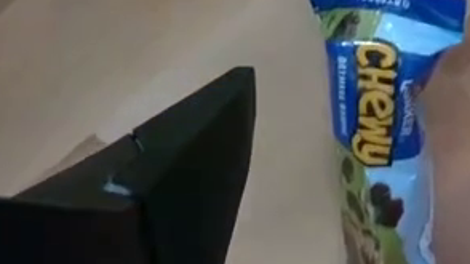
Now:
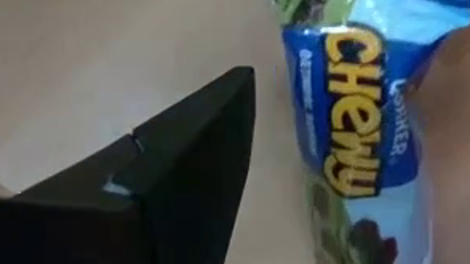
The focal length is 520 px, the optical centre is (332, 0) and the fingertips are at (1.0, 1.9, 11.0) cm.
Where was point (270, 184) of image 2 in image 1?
[308, 157]
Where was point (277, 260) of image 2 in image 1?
[312, 215]
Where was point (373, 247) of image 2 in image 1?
[385, 204]
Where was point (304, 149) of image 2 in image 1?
[336, 129]
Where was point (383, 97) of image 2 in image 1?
[396, 92]
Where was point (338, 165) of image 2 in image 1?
[362, 141]
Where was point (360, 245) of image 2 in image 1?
[375, 202]
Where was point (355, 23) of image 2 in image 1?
[378, 39]
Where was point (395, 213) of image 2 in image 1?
[403, 180]
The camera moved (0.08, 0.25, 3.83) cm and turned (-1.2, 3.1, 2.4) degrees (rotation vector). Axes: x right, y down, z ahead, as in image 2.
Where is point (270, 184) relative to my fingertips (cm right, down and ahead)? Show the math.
Match in image 1: (308, 157)
Lens distortion: small
Without the rotation = (308, 157) rotated by (1.2, -3.1, -2.4) degrees = (286, 147)
Disparity in y = 147 − 184 = -37 px
Pixels from centre = 147 − 0 = 147 px
Depth = (focal length × move down − pixels from centre × move ahead) / disparity = (520 × 0.25 − 147 × 3.83) / (-37) = (130 − 563.01) / (-37) = -433.01 / (-37) = 11.7 cm
Right of the camera = (x − centre x) × depth / focal length = (270 − 332) × 11.7 / 520 = -1.4 cm
Down from the camera = (y − centre y) × depth / focal length = (184 − 0) × 11.7 / 520 = 4.1 cm
Offset = (right, down, depth) − fingertips = (-1.4, 4.1, 11.7) − (1.0, 1.9, 11.0) = (-2.4, 2.2, 0.7) cm
Would closing now pinch that exact spot? no
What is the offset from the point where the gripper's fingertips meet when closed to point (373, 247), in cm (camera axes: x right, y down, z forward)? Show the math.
Match in image 1: (385, 204)
Lens distortion: small
Without the rotation = (385, 204) rotated by (1.2, -3.1, -2.4) degrees = (365, 189)
Disparity in y = 189 − 247 = -58 px
Pixels from centre = 189 − 0 = 189 px
Depth = (focal length × move down − pixels from centre × move ahead) / disparity = (520 × 0.25 − 189 × 3.83) / (-58) = (130 − 723.87) / (-58) = -593.87 / (-58) = 10.2 cm
Right of the camera = (x − centre x) × depth / focal length = (373 − 332) × 10.2 / 520 = 0.8 cm
Down from the camera = (y − centre y) × depth / focal length = (247 − 0) × 10.2 / 520 = 4.8 cm
Offset = (right, down, depth) − fingertips = (0.8, 4.8, 10.2) − (1.0, 1.9, 11.0) = (-0.2, 2.9, -0.8) cm
Would closing now pinch that exact spot? no
